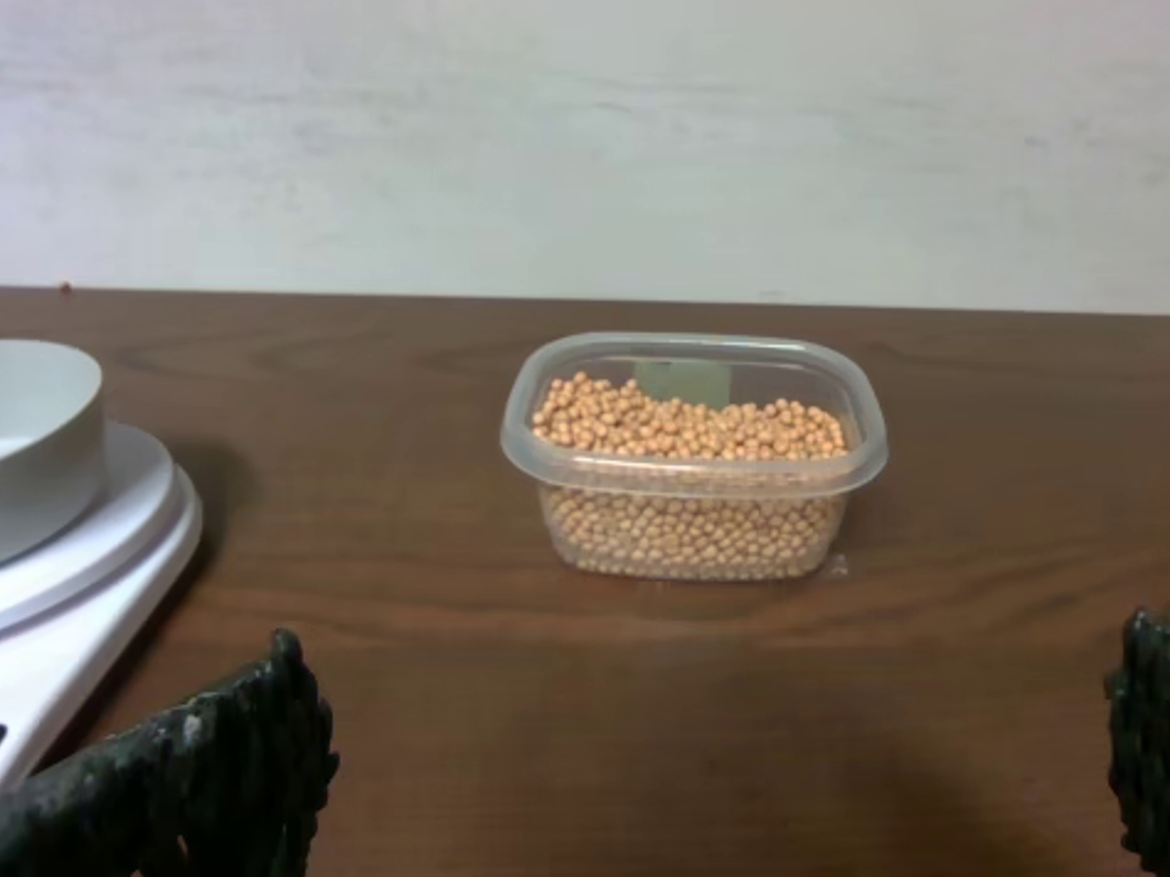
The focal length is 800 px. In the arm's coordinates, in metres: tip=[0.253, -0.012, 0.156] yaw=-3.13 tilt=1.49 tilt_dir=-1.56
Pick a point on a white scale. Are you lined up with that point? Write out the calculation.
White scale: pixel (33, 622)
Going straight down, the gripper lands: below the image
Error right in the image ≈ -0.235 m
Error up in the image ≈ 0.144 m
Image right, in the arm's axes = (cos(yaw), sin(yaw)) = (cos(-3.13), sin(-3.13)) = (-1.000, -0.012)
Image up, in the arm's axes = (-sin(yaw), cos(yaw)) = (0.012, -1.000)
Move = error right × image right + error up × image up = -0.235 × (-1.000, -0.012) + 0.144 × (0.012, -1.000) = (0.237, -0.141) m
New position = tip + move = (0.253, -0.012) + (0.237, -0.141) = (0.490, -0.153) m
Length of the move = √(0.237² + (-0.141)²) = 0.276 m
Lined up (within 0.02 m)? 0.276 ≥ 0.02, so no
